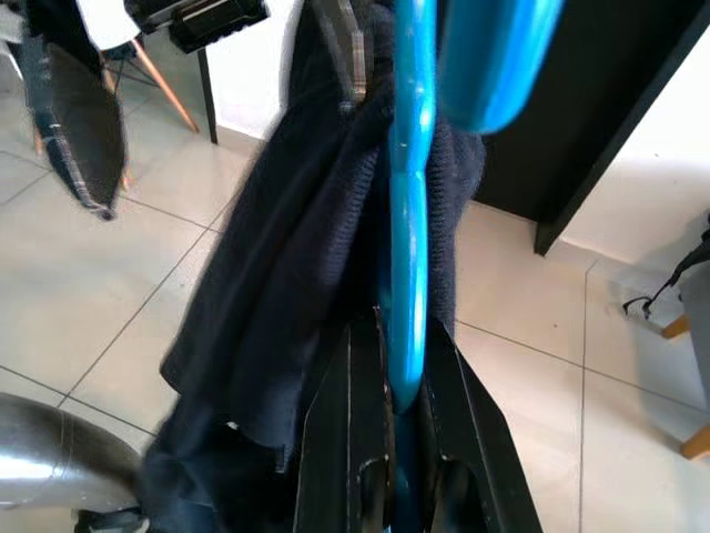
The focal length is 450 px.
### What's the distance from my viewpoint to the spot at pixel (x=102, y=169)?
125 mm

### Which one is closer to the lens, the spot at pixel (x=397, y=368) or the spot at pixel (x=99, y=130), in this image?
the spot at pixel (x=397, y=368)

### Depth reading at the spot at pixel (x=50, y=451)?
406 mm

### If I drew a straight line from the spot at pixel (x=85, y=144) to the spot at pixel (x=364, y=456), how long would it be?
114 mm

